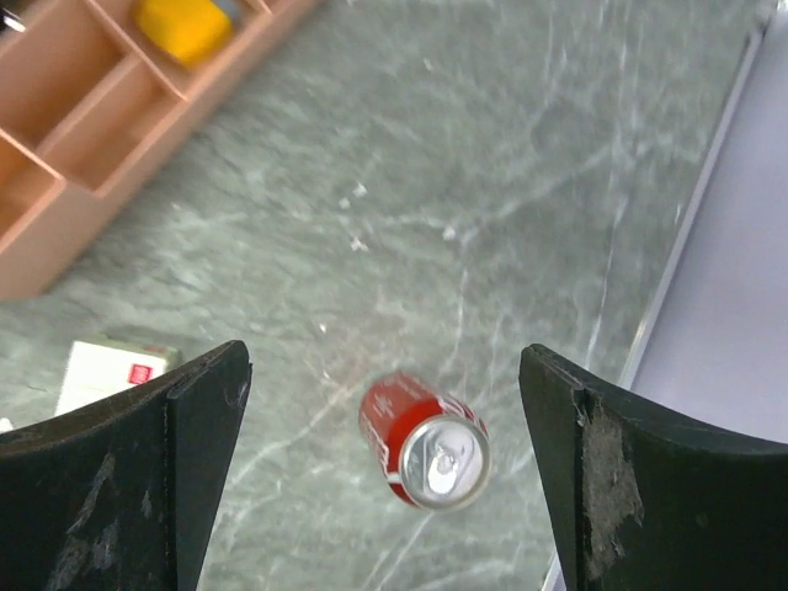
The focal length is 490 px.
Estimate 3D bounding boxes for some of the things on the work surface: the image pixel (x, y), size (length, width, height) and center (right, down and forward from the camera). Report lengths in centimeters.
1. red soda can: [432, 451]; [6.3, 5.9, 11.5]; [1.2, 8.8, 32.2] cm

